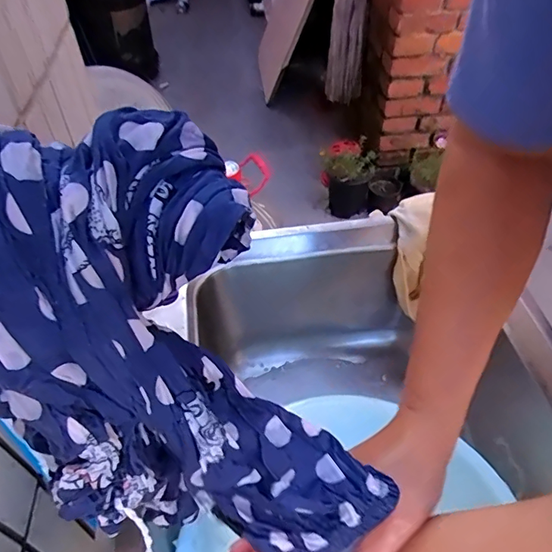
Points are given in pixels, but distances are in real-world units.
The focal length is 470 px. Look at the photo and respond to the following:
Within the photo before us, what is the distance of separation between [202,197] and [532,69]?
0.781 ft

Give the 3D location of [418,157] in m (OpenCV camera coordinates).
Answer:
(0.477, -0.393, 1.629)

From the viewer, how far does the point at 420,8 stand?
1341 millimetres

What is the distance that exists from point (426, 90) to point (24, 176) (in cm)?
155.3

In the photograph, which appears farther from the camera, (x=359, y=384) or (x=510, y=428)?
(x=359, y=384)

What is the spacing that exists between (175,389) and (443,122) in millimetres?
1588

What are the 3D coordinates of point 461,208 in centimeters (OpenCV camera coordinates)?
(13.6, -4.8, 35.4)

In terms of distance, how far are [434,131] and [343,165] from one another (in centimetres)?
34.4

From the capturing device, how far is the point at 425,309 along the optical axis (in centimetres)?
35.8

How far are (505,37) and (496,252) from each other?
13.6 cm

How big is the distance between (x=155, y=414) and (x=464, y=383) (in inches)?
9.46

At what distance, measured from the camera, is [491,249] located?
1.133 feet

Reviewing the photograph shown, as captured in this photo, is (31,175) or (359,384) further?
(359,384)

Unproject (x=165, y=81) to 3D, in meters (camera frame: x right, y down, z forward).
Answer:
(-0.576, -1.008, 2.525)

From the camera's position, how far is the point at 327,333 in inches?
26.10

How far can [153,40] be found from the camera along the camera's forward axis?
2.429 m

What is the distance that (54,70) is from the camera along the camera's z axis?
755 mm

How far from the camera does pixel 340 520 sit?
27.3 centimetres

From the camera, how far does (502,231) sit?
0.344 metres

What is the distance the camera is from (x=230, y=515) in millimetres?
244

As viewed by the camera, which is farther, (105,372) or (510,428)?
(510,428)

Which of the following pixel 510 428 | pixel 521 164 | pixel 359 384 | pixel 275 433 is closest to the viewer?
pixel 275 433

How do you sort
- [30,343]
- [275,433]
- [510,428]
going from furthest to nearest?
[510,428] → [275,433] → [30,343]
